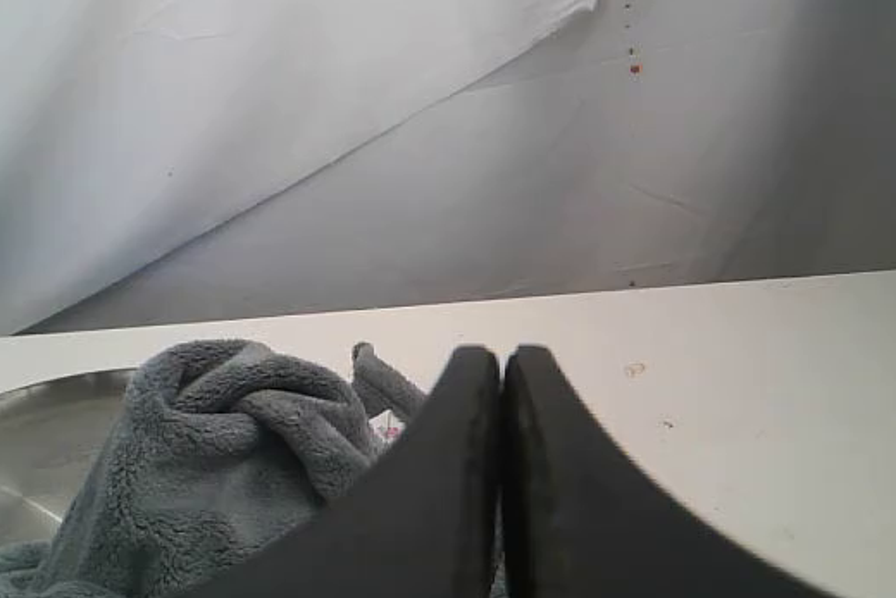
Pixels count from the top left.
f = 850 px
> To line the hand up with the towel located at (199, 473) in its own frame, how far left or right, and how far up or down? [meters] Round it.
The gripper should go 0.11 m to the left and 0.13 m down.
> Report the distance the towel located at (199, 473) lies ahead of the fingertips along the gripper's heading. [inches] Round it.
7 in ahead.
